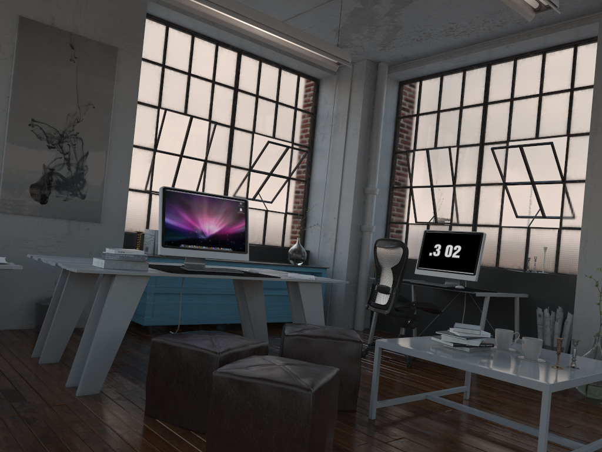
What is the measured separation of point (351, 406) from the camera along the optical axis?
3.02 meters

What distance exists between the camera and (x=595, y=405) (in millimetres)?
3734

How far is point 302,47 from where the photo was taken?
443 cm

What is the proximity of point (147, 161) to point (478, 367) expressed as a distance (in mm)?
4133

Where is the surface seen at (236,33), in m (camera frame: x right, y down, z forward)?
(-0.71, -2.27, 5.71)

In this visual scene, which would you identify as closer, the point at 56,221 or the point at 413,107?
the point at 56,221

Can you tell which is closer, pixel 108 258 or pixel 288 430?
pixel 288 430

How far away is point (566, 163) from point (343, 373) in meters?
3.45

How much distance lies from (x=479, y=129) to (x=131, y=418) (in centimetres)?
478

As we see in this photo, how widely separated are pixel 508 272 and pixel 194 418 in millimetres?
3824

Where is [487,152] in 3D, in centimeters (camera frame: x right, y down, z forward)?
(204, -96, 571)

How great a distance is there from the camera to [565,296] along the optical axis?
4805 millimetres

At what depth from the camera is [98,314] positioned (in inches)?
121

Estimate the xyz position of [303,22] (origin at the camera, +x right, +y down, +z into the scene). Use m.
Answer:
(0.03, -2.27, 5.44)

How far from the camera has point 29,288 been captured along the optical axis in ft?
14.8

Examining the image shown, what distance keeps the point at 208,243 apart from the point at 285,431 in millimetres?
1974

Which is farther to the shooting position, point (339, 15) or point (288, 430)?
point (339, 15)

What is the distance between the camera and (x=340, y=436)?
2616 mm

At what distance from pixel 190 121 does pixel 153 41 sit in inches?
34.9

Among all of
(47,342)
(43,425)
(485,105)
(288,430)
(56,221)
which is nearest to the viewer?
(288,430)

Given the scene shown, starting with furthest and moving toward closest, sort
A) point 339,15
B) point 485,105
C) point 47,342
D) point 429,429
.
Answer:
point 485,105, point 339,15, point 47,342, point 429,429

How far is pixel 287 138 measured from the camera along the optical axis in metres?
6.65

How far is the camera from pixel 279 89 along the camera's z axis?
652 cm
